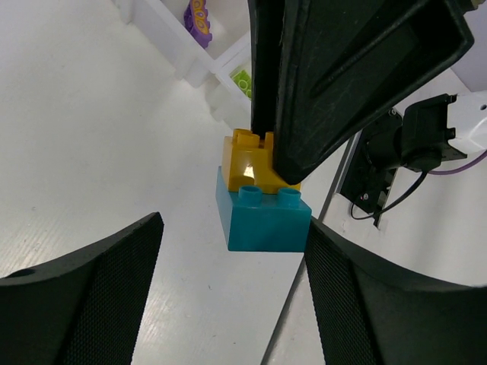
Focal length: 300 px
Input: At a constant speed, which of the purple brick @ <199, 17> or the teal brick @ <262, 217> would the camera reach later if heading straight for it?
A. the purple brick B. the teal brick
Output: A
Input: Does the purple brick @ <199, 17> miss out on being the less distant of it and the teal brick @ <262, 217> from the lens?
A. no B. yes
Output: B
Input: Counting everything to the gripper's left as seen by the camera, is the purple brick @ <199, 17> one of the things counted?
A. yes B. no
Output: A
